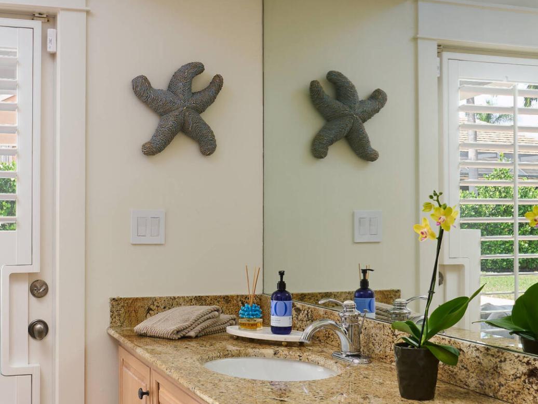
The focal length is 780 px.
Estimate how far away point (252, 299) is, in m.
2.484
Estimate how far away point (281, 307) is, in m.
2.318
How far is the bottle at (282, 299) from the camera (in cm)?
235.0
